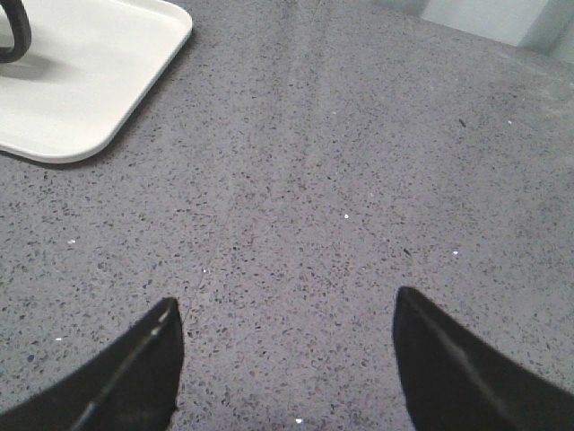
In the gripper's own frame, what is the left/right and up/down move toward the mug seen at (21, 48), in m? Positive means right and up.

[-0.192, 0.064]

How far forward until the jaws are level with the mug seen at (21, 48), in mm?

236

